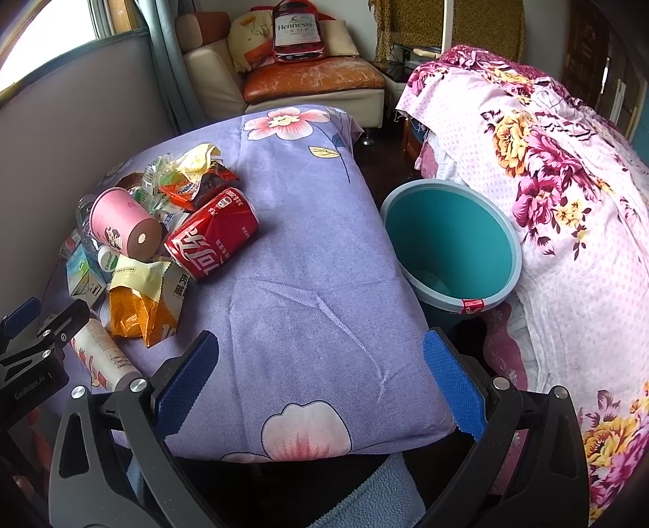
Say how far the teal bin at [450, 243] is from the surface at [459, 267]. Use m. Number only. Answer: 0.056
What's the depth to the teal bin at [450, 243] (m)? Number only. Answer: 0.453
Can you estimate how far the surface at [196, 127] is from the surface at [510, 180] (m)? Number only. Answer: 1.141
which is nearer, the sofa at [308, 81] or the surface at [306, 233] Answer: surface at [306, 233]
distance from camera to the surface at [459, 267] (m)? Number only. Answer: 0.464
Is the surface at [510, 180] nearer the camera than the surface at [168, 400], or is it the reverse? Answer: surface at [168, 400]
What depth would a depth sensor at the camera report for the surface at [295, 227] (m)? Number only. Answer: 0.269
